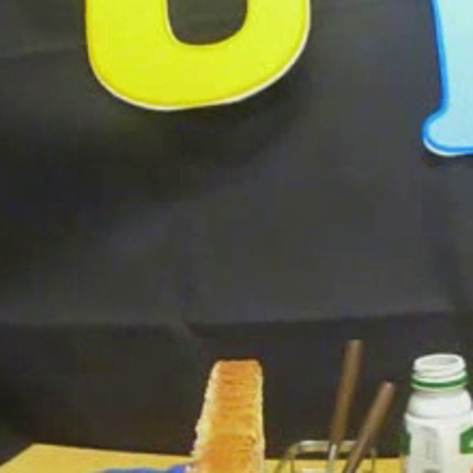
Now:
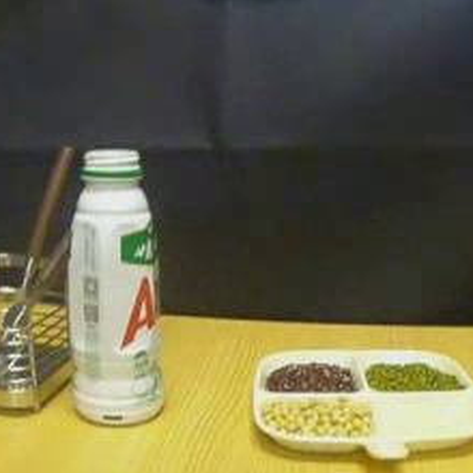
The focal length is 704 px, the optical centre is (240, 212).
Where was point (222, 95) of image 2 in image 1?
[458, 258]
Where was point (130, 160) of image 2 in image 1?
[453, 369]
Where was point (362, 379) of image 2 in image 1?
out of view
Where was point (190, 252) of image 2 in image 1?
hidden
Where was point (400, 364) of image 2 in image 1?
out of view
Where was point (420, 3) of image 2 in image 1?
out of view
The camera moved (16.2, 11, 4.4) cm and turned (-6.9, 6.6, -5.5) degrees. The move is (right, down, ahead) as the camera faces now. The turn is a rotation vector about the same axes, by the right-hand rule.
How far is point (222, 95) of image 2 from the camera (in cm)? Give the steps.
Same point in image 1: (458, 258)
Lens distortion: too large to triangulate
Estimated depth ≈ 68.8 cm
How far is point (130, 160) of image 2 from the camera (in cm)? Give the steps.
Same point in image 1: (453, 369)
Lens distortion: too large to triangulate
Estimated depth ≈ 45.5 cm
